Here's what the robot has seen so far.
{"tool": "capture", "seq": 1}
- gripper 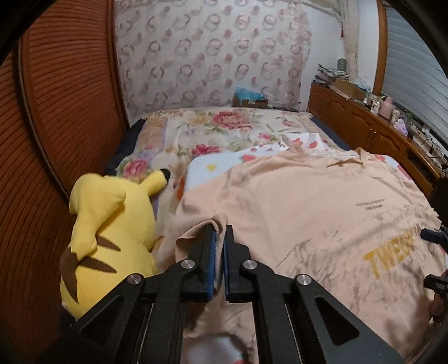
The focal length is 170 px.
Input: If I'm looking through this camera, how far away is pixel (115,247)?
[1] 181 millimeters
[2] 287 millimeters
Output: [2] 287 millimeters
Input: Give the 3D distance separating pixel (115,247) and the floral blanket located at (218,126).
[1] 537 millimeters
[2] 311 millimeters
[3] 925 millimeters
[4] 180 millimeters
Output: [3] 925 millimeters
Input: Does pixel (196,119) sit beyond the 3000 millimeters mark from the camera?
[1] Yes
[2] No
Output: [2] No
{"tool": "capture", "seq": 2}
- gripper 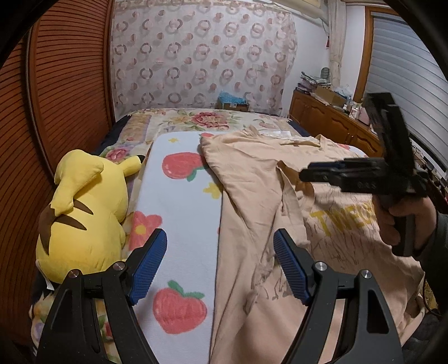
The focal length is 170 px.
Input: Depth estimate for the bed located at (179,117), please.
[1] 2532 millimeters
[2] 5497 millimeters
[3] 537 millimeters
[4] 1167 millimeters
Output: [4] 1167 millimeters
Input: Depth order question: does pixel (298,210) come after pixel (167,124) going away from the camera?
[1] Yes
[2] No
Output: [2] No
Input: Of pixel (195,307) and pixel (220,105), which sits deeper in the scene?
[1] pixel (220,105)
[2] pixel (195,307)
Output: [1] pixel (220,105)
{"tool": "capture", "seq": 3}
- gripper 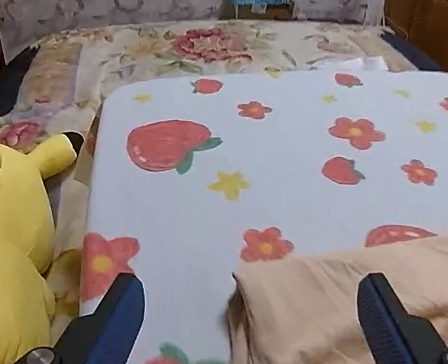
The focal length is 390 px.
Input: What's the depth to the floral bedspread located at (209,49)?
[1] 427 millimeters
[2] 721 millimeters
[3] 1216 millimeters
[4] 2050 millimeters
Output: [3] 1216 millimeters
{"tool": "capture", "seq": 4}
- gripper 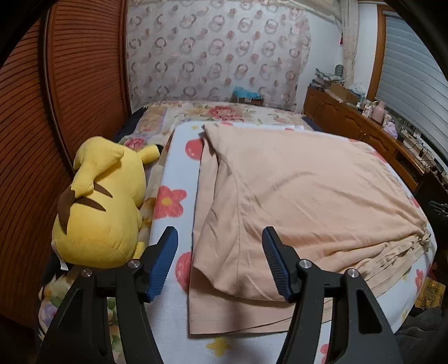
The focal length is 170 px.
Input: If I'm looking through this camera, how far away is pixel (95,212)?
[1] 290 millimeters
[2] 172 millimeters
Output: [1] 290 millimeters
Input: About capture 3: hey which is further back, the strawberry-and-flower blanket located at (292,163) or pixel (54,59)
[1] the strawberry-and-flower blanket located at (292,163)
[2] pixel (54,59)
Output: [2] pixel (54,59)
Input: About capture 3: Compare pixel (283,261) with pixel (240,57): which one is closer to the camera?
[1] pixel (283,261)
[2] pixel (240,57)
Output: [1] pixel (283,261)
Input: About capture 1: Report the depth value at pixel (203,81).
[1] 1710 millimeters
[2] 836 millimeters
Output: [1] 1710 millimeters
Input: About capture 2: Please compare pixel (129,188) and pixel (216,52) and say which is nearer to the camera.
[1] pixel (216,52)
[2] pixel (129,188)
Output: [2] pixel (129,188)
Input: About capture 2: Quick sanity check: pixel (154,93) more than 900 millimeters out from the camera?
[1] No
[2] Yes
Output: [2] Yes
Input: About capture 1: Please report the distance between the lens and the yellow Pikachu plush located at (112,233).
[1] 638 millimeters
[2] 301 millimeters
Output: [2] 301 millimeters
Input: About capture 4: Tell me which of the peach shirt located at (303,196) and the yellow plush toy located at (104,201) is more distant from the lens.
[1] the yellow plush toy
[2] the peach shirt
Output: [1] the yellow plush toy
